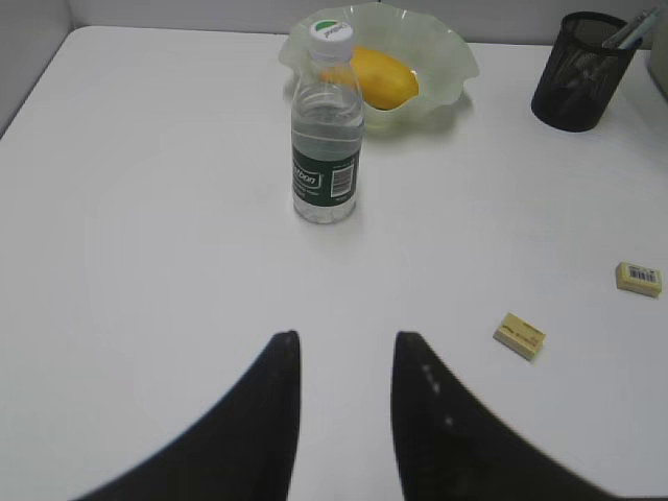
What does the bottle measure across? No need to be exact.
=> 0.05 metres
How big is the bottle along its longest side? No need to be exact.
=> 0.17 metres
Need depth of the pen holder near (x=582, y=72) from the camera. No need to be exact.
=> 0.54 metres
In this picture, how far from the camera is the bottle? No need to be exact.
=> 0.38 metres
